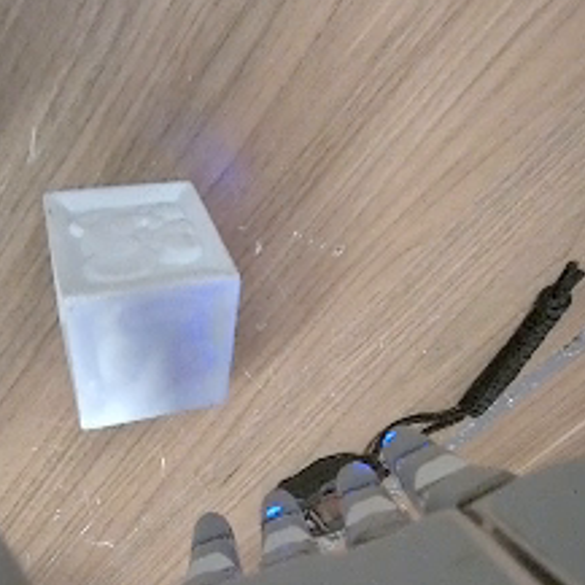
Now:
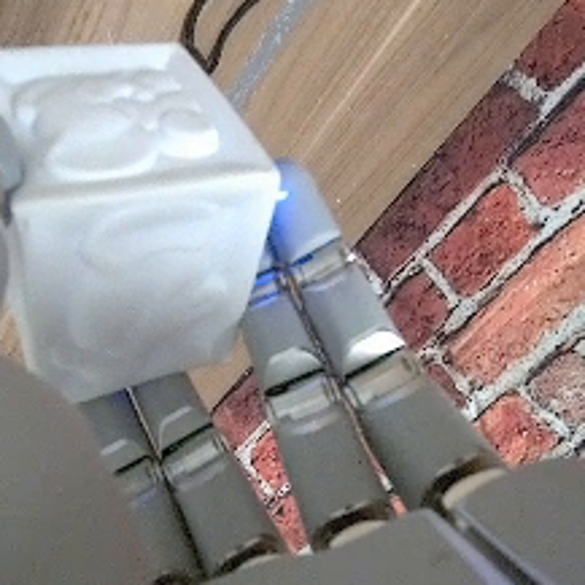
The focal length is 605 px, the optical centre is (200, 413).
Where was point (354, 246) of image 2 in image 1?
hidden
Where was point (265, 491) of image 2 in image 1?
out of view
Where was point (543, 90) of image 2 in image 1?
out of view
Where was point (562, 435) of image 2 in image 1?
out of view
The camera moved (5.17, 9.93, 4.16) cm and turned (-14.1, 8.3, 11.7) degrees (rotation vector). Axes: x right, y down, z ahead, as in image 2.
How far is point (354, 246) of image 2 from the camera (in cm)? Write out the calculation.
In image 1: hidden, so can't triangulate
Depth ~ 61.4 cm
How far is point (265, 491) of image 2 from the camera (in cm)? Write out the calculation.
In image 1: out of view, so can't triangulate
Depth ~ 70.8 cm
